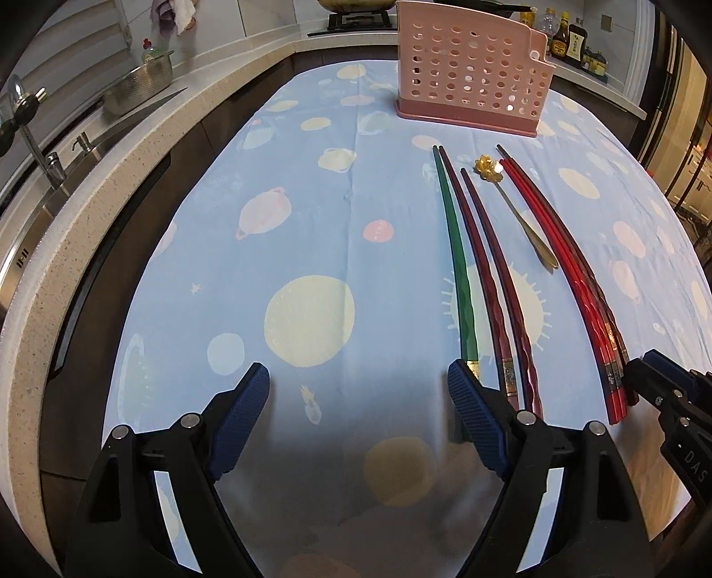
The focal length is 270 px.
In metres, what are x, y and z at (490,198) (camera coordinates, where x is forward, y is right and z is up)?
(0.188, 0.104, 0.070)

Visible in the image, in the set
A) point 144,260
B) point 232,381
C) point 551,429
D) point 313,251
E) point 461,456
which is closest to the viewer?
point 551,429

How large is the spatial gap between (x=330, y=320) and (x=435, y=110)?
0.262m

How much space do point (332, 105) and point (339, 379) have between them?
0.325 m

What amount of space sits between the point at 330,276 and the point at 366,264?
0.022 meters

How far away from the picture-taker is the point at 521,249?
162mm

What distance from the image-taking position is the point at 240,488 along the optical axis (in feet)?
0.324

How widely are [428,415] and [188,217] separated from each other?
0.237 m

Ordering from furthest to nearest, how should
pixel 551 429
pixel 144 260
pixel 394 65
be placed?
pixel 394 65, pixel 144 260, pixel 551 429

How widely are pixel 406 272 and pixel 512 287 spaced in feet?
0.216

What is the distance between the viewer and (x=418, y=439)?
11.0 centimetres

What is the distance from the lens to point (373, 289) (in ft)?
0.501

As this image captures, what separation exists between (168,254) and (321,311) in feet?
0.471

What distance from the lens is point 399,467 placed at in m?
0.104

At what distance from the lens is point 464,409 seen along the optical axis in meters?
0.094

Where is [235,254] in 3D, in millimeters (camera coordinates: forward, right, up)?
(174, -83, 24)

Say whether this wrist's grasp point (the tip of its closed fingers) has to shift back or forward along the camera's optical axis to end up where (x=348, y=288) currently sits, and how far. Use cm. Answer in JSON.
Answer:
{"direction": "forward", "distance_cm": 2.3}

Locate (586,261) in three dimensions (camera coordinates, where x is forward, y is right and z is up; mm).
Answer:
(150, 170, 20)

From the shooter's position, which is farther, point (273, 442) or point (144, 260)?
point (144, 260)

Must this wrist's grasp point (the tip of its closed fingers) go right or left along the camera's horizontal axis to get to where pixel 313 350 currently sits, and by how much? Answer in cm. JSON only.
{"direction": "left", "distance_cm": 2.2}

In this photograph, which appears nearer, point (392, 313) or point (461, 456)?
point (461, 456)

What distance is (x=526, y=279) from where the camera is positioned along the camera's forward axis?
5.89 inches

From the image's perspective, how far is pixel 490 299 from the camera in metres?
0.143

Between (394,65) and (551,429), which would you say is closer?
(551,429)

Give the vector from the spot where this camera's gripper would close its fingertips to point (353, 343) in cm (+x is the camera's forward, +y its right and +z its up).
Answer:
(0.7, -0.1, 0.7)

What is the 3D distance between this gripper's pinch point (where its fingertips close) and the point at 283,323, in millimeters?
45

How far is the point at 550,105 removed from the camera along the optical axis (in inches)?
12.89
